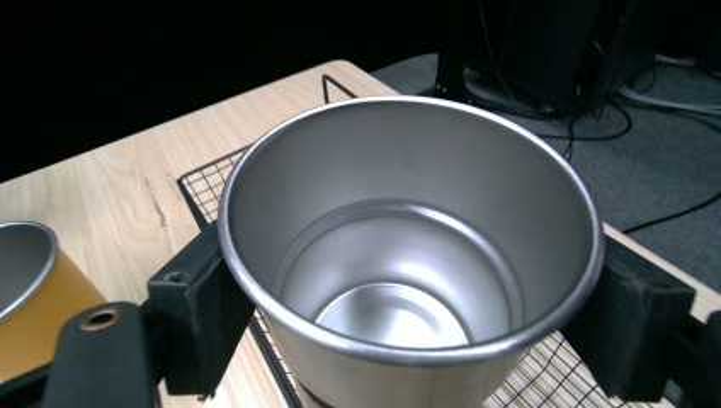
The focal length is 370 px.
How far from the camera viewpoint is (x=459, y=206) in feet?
0.364

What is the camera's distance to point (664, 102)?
1.506 m

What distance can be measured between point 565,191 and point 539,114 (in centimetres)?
168.3

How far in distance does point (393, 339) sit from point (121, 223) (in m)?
0.374

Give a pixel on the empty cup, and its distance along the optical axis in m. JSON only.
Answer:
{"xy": [408, 255], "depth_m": 0.128}

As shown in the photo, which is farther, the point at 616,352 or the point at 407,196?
the point at 407,196

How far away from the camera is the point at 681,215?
3.851 ft

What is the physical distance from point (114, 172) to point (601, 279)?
0.511m

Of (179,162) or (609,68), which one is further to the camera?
(609,68)

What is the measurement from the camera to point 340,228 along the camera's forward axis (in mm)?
121

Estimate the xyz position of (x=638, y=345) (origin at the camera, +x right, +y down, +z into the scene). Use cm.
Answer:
(4.8, 2.4, 6.3)

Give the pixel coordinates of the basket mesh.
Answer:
(211, 182)

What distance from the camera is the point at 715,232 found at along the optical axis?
112.2cm

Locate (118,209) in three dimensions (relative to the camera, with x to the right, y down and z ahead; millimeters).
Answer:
(-263, 7, 399)

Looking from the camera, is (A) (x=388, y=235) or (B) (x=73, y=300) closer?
(A) (x=388, y=235)

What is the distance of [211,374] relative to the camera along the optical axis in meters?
0.071

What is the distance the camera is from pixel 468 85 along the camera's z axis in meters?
1.695

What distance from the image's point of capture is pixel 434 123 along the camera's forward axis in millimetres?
98

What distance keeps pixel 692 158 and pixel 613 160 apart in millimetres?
269
